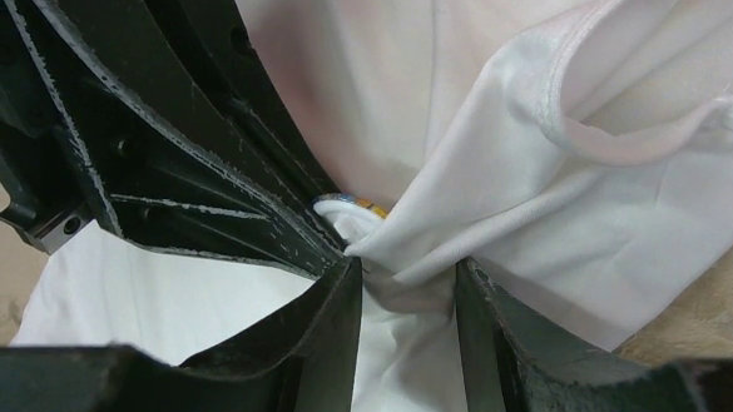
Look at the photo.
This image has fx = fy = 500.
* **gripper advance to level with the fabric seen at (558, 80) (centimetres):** 0.8
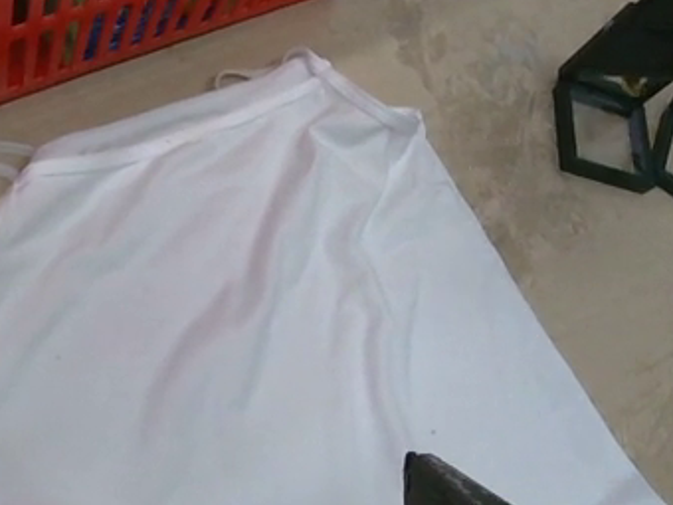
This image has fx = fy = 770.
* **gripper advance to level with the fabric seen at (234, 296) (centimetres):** 20.2
